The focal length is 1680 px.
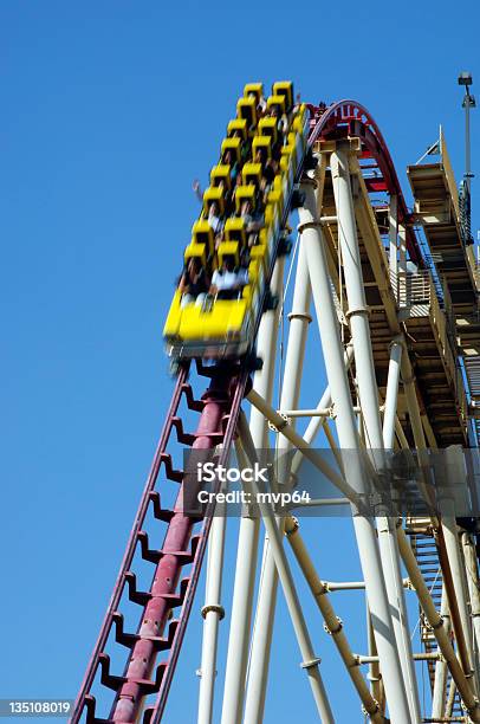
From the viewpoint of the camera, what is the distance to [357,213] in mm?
26109

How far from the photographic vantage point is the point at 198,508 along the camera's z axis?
61.7 feet

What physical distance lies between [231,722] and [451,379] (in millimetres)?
11519

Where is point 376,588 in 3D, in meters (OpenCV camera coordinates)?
(1.77, 2.93, 21.83)

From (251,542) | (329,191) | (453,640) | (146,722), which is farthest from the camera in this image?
(453,640)

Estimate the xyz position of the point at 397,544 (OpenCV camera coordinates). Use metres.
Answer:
(2.28, 2.64, 24.36)

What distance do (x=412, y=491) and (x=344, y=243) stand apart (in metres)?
6.67

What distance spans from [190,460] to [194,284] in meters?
2.29

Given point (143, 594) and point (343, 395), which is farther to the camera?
point (343, 395)

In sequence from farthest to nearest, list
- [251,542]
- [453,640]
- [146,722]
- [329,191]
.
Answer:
[453,640], [329,191], [251,542], [146,722]

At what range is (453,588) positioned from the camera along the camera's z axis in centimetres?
2970

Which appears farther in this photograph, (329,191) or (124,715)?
(329,191)

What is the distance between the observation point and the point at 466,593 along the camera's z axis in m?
30.9

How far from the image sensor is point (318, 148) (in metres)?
25.0

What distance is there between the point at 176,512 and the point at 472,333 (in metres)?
16.1

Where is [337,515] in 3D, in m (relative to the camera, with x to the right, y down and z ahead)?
(1.35, 2.11, 23.25)

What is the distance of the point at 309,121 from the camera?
2419cm

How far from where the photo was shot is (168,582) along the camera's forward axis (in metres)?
18.2

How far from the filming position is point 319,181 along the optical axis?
80.2ft

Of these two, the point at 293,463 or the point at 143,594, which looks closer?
the point at 143,594

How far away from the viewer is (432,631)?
30109 millimetres

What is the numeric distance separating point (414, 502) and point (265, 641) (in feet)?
28.6

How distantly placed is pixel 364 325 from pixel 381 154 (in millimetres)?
5353
